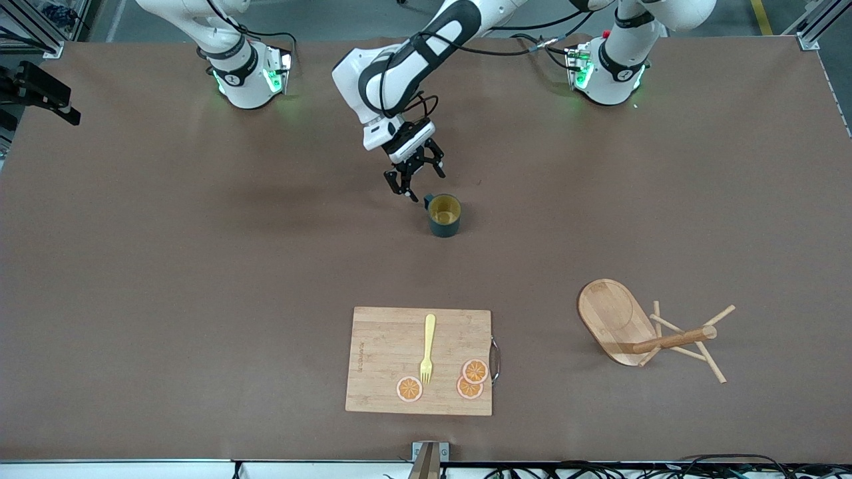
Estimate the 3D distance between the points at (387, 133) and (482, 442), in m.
0.696
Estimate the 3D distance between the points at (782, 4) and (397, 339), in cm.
296.8
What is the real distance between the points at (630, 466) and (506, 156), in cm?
80.5
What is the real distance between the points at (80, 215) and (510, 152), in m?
1.178
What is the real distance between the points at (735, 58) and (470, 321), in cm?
115.7
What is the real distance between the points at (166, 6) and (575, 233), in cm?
109.2
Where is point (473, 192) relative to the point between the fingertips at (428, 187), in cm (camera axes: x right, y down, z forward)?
12.1, -0.1, 11.6
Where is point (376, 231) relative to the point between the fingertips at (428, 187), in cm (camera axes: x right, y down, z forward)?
-13.7, 10.4, 8.1
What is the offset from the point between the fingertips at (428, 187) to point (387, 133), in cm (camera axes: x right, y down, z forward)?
-8.7, -9.1, -17.2
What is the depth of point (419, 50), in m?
0.751
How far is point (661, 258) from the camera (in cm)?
110.8
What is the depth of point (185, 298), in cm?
109.6
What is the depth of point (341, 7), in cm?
250.8
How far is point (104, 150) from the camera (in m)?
1.248
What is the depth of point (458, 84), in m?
1.301
